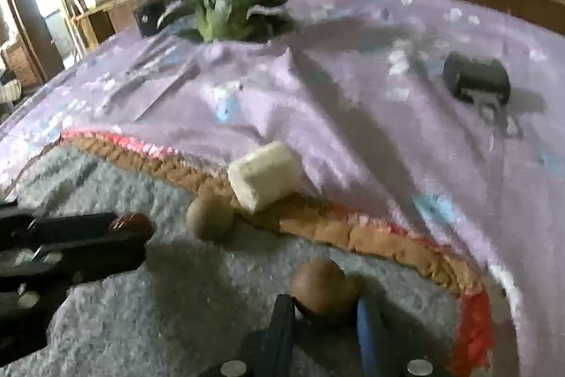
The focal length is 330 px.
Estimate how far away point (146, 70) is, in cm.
32.3
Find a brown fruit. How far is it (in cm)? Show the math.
Position in the image: (208, 213)
Endpoints: (199, 238), (220, 196)
Apparent size = √((220 − 199)² + (238 − 196)²) = 47 px
True size ≈ 2.2 cm
Distance from the camera = focal length × true size / apparent size = 330 × 2.2 / 47 = 15.4 cm
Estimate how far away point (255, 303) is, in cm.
13.4
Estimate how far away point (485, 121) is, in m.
0.204
